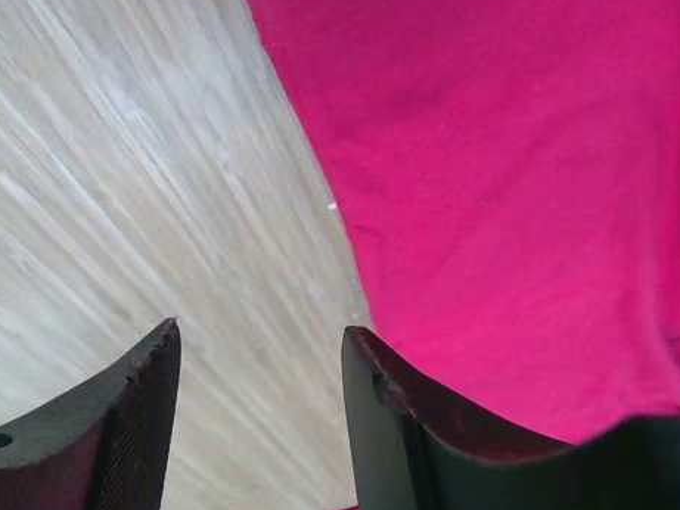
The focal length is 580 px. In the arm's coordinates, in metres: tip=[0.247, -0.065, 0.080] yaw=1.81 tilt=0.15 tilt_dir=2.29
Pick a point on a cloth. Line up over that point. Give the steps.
Cloth: pixel (517, 86)
Spot straight below the gripper: (237, 170)
Offset right in the picture ≈ 0.092 m
Offset up in the picture ≈ 0.027 m
Picture right, in the arm's axes = (cos(yaw), sin(yaw)) = (cos(1.81), sin(1.81)) = (-0.237, 0.972)
Picture up, in the arm's axes = (-sin(yaw), cos(yaw)) = (-0.972, -0.237)
Move = offset right × picture right + offset up × picture up = 0.092 × (-0.237, 0.972) + 0.027 × (-0.972, -0.237) = (-0.048, 0.083) m
Goal = tip + move = (0.247, -0.065) + (-0.048, 0.083) = (0.199, 0.018) m
Length of the move = √((-0.048)² + 0.083²) = 0.096 m
Already lined up (within 0.02 m)? 0.096 ≥ 0.02, so no
